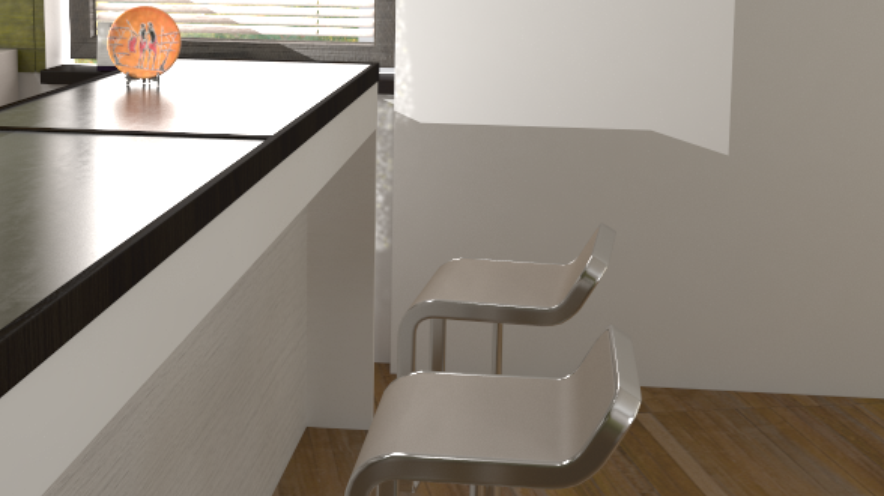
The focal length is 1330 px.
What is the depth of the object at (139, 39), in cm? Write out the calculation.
Edges: (144, 5), (144, 79)
Physical size ≈ 18.3 cm
Size in the image = 79 - 5 = 74 px
Depth = focal length · physical size / size in the image = 1330 · 18.3 / 74 = 328.9 cm
